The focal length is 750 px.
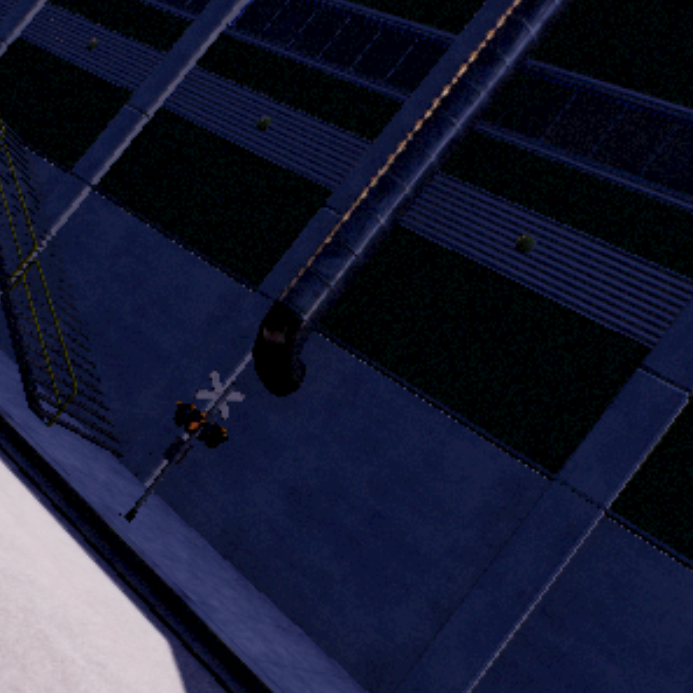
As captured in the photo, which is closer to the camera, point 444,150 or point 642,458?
point 642,458

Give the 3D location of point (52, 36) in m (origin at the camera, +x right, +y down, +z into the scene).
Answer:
(-9.46, -9.75, 25.34)

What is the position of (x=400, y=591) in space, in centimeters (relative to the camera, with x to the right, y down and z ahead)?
(97, 446, 1306)

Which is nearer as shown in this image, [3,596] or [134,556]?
[3,596]

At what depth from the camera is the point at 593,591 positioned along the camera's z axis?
11959 mm

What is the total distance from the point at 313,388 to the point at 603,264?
6.18m

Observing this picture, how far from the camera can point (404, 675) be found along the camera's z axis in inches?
479

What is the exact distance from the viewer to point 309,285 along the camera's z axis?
49.4ft

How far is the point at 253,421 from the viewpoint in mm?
15865

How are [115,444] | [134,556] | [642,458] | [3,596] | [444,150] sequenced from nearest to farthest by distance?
[3,596]
[134,556]
[642,458]
[444,150]
[115,444]

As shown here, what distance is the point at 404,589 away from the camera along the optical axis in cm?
1305

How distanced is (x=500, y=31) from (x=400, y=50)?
12.6 feet

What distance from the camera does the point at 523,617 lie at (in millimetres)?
11986

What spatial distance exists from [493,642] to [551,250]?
25.2 feet

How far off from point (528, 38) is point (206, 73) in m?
9.33

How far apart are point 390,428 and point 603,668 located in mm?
5764

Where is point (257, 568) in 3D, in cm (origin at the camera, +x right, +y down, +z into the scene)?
(-176, 440, 1424)

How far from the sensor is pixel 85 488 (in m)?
11.6

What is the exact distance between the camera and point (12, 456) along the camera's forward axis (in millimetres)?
11257

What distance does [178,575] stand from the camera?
10.7 metres

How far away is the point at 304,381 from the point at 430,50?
8.92 meters

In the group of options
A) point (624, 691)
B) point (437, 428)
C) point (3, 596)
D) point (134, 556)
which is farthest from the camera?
point (437, 428)

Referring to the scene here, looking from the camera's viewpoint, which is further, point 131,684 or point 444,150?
point 444,150
